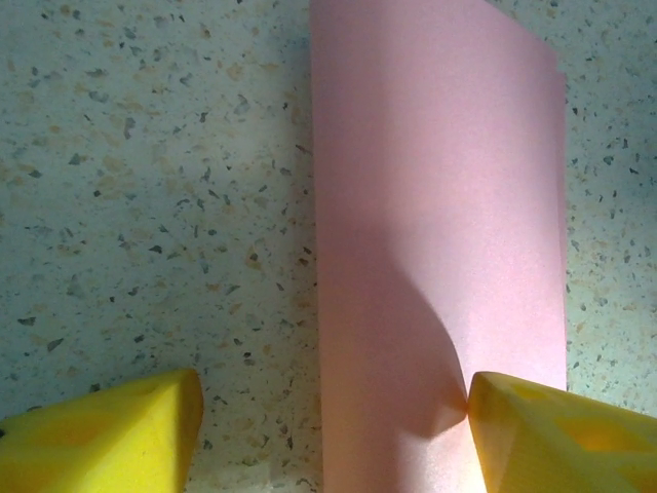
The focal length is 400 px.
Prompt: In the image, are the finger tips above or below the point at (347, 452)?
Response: Above

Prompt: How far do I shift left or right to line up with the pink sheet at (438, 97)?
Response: Right: 0.9 inches

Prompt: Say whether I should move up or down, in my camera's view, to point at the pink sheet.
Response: Up

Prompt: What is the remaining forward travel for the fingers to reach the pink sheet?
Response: 1.3 inches

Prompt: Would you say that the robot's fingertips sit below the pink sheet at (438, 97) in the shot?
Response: Yes

